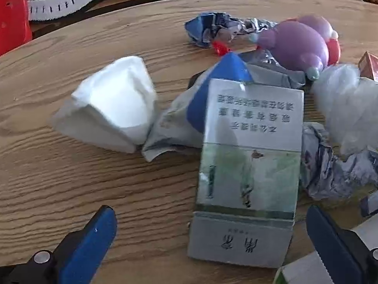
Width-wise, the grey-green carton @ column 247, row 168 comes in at 0.056 meters.
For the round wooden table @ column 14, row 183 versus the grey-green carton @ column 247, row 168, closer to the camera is the grey-green carton.
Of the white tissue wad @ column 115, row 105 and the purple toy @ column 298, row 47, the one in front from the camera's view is the white tissue wad.
